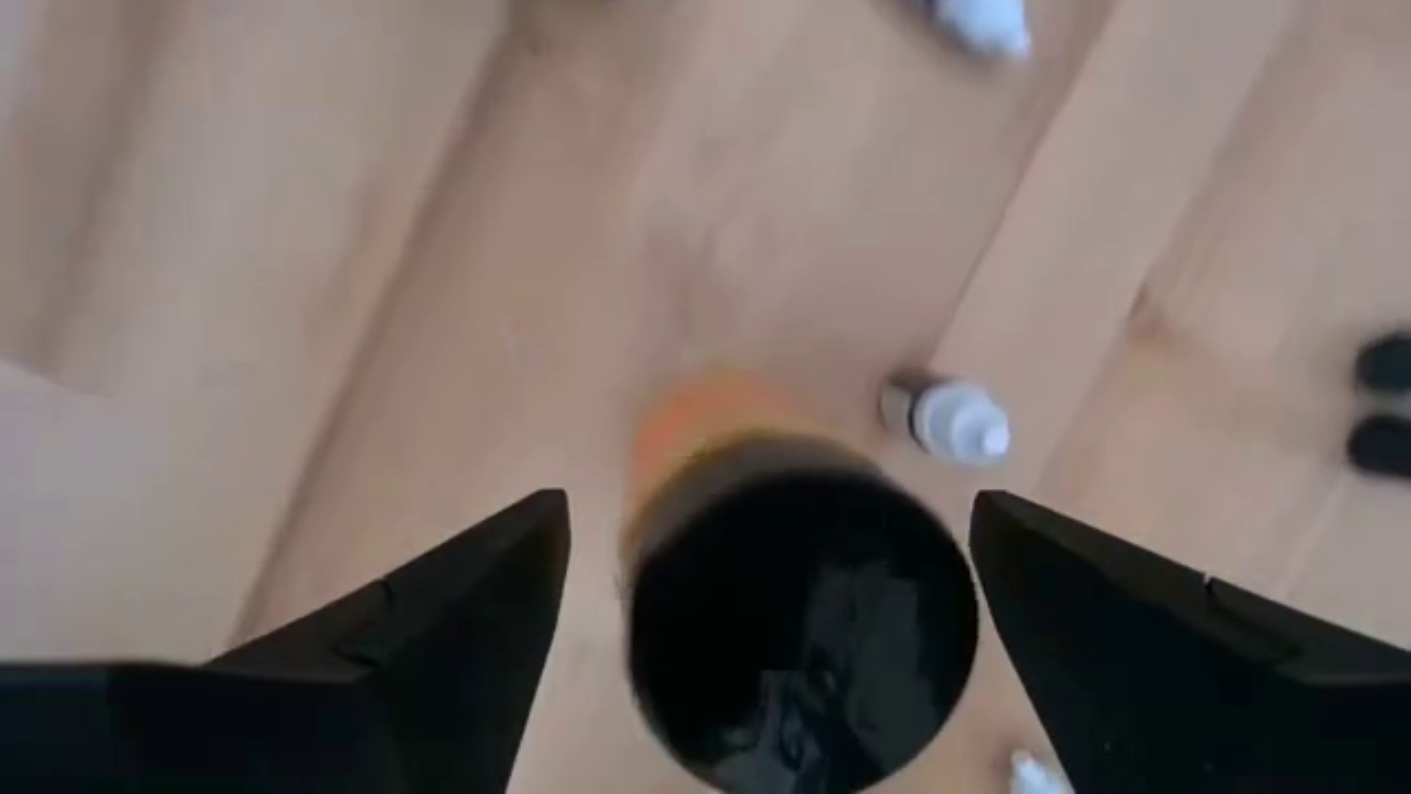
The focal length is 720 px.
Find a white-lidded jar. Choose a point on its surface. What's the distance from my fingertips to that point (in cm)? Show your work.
Where the fingertips would meet: pixel (777, 528), depth: about 11.0 cm
White-lidded jar: pixel (942, 411), depth: about 17.0 cm
Ahead = object depth - fingertip depth = 17.0 - 11.0 = 6.0 cm
Right of the fingertips: about 4.5 cm
Down from the fingertips: about -1.7 cm
Distance = sqrt(ahead^2 + right^2 + down^2) = sqrt(6.0^2 + 4.5^2 + (-1.7)^2) = 7.7 cm
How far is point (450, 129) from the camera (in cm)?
17.9
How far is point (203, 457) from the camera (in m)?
0.184
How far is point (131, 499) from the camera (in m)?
0.183
